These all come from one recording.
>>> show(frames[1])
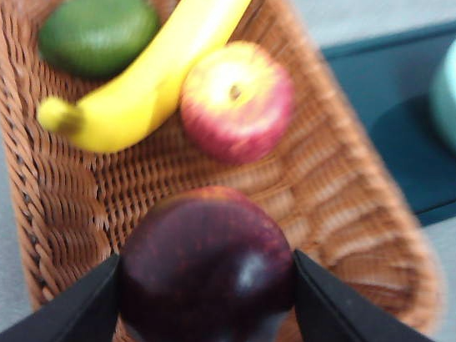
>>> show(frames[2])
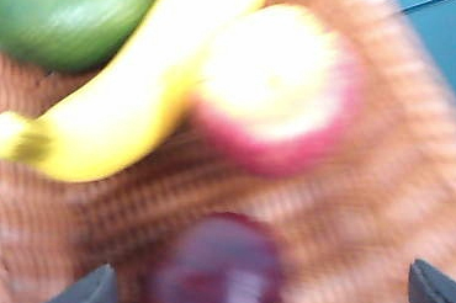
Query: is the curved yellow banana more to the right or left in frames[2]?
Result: Left
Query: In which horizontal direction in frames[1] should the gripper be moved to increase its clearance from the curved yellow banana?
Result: Right
